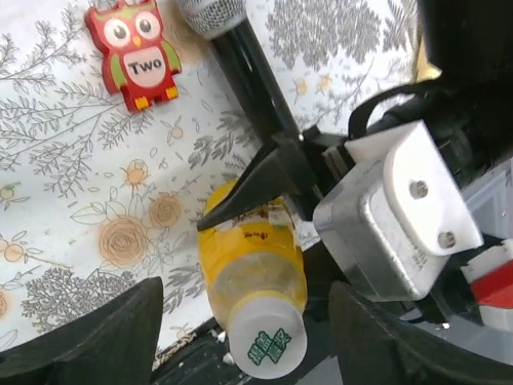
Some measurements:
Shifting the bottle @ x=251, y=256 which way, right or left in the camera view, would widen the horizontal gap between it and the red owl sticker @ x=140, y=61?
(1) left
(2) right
(2)
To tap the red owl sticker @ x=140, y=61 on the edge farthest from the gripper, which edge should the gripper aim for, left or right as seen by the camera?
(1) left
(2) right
(1)
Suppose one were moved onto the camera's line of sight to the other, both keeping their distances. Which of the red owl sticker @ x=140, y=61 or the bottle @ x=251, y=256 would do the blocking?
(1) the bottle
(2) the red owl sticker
(1)
